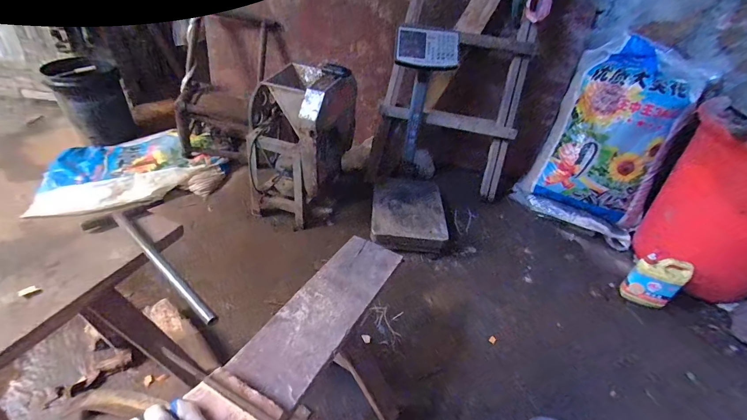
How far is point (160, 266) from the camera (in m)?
0.669
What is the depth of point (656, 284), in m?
1.192
